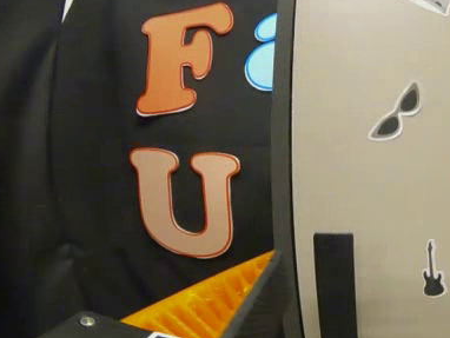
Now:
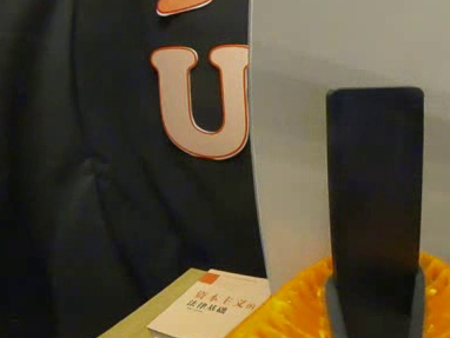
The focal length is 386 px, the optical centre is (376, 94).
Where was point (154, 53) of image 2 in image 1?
[134, 152]
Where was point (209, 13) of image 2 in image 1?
[190, 118]
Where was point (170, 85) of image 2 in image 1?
[150, 185]
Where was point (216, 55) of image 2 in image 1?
[197, 162]
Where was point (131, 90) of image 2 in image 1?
[108, 182]
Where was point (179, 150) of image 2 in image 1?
[160, 246]
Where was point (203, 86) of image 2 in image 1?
[184, 189]
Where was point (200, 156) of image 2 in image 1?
[183, 253]
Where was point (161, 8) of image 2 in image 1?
[142, 108]
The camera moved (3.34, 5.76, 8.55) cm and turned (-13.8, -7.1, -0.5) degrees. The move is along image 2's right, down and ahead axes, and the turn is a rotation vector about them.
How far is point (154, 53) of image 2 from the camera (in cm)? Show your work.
Match in image 1: (134, 152)
Lens distortion: too large to triangulate
Depth ≈ 81.3 cm
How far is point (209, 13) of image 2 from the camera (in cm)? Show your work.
Match in image 1: (190, 118)
Lens distortion: too large to triangulate
Depth ≈ 78.1 cm
